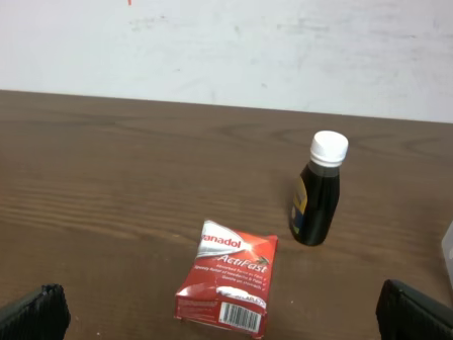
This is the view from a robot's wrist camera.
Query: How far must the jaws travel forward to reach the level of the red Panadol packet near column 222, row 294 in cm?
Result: 10.9
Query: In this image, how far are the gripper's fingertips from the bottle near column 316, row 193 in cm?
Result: 21.6
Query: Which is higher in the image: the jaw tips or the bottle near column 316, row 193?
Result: the bottle near column 316, row 193
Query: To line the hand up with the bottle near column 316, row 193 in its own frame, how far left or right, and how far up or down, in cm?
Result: right by 9.1, down by 6.4
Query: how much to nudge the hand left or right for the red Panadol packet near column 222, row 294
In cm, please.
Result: right by 0.7
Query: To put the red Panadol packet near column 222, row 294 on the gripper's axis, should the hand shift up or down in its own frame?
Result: down
